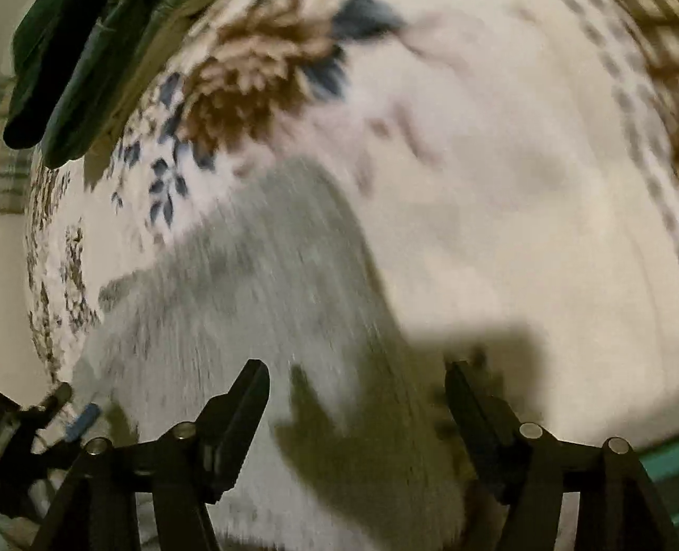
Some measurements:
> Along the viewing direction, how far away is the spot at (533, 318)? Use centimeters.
16.3 centimeters
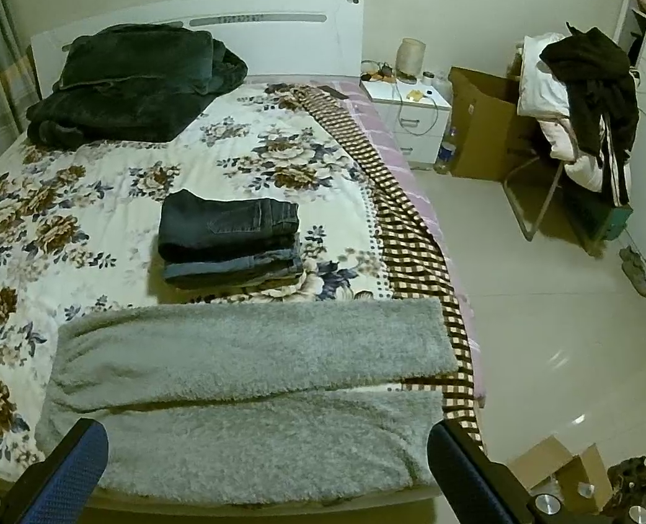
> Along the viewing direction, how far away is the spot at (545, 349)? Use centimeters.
142.1 centimeters
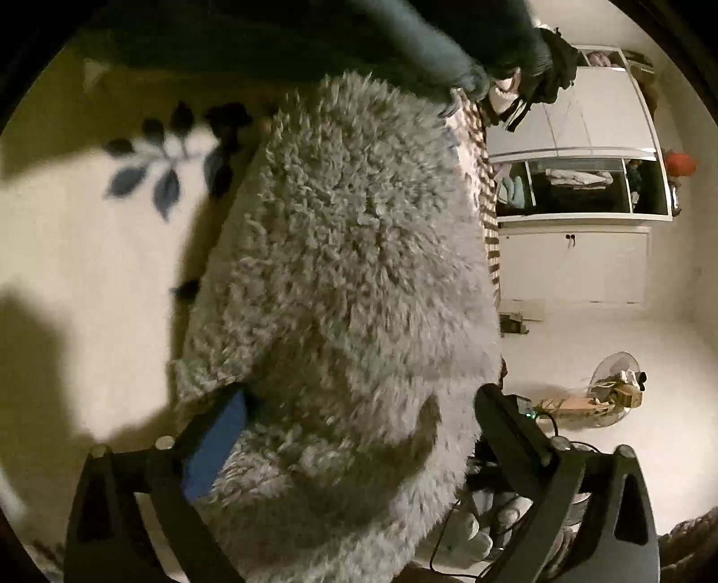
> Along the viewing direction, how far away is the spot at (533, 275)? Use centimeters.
243.0 centimeters
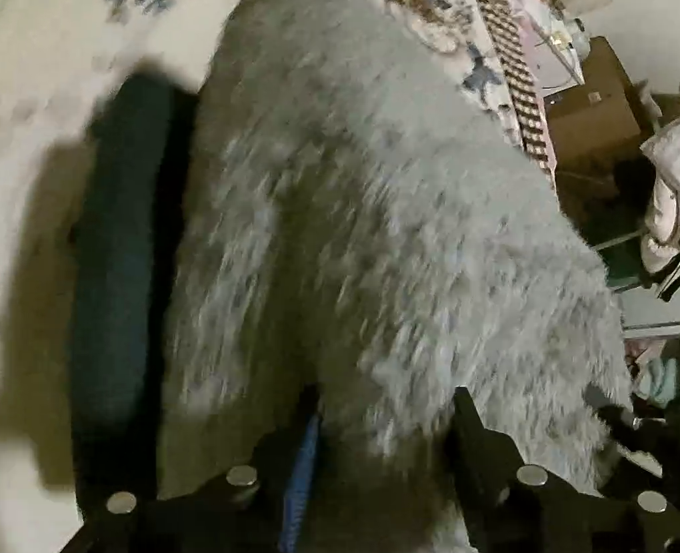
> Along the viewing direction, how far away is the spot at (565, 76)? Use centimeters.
110.9 centimeters
